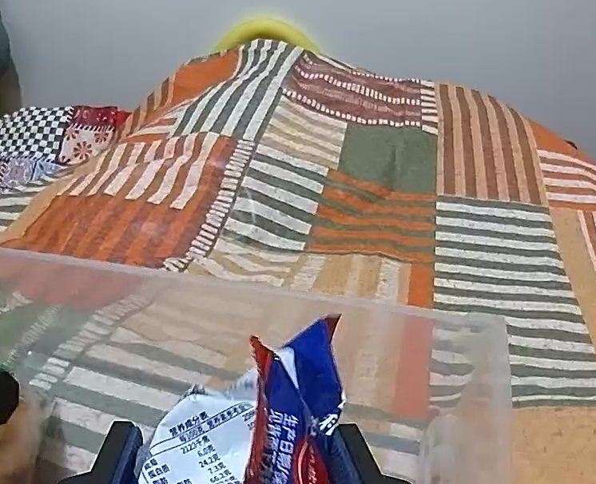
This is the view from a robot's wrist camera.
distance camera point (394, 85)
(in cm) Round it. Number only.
66
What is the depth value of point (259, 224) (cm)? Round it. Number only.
46
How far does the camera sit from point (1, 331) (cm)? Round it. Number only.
26
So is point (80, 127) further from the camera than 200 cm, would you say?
No.
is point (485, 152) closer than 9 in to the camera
No.
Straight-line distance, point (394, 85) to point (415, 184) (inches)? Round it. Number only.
8
